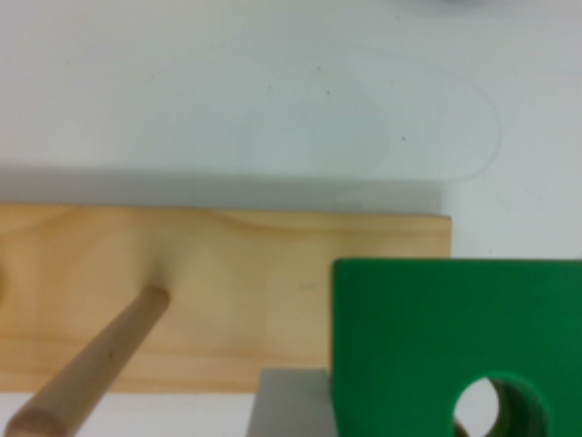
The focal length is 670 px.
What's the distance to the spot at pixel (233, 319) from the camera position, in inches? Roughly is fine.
approximately 12 in
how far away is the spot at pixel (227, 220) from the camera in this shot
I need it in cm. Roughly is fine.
approximately 31 cm
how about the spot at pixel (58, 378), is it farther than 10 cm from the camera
yes
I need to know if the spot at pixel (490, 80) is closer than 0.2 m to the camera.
no
